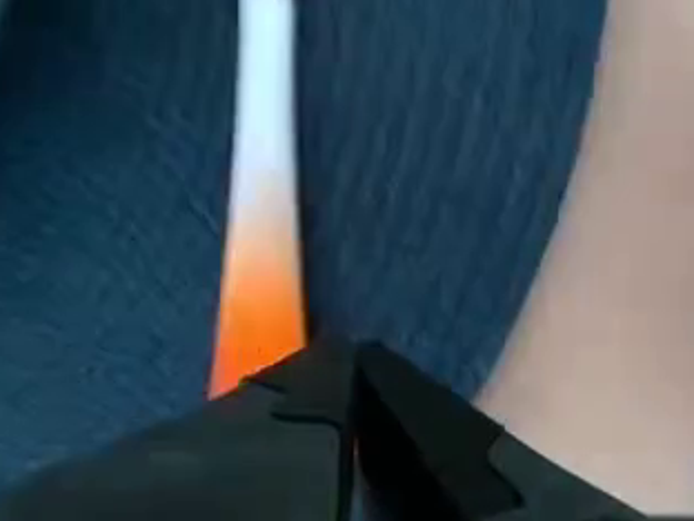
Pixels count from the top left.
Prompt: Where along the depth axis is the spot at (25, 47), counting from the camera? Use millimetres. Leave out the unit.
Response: 139

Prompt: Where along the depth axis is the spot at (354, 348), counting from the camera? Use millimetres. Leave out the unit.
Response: 103

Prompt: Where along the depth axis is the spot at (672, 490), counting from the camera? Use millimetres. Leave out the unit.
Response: 135

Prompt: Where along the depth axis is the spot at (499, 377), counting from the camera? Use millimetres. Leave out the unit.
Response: 137

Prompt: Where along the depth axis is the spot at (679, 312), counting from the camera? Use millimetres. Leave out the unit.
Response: 132

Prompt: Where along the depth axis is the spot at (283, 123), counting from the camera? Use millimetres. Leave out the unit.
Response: 132

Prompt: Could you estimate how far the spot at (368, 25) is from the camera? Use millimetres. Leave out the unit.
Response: 131

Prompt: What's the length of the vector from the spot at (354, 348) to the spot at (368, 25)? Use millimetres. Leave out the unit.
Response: 62

